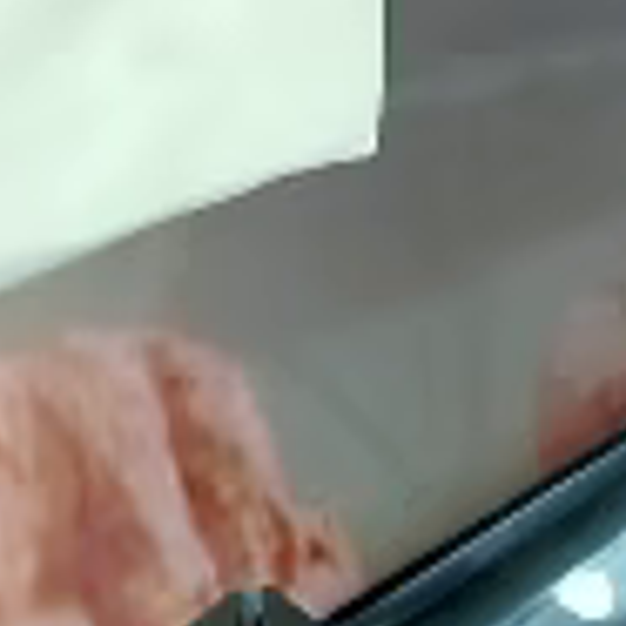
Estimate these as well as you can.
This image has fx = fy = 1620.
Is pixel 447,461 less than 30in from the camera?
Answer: Yep.
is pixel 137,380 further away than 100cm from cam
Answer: Nope.
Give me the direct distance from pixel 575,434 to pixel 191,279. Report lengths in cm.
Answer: Roughly 23cm.
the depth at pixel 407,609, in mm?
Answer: Roughly 563mm.
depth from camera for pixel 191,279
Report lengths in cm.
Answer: Roughly 47cm.
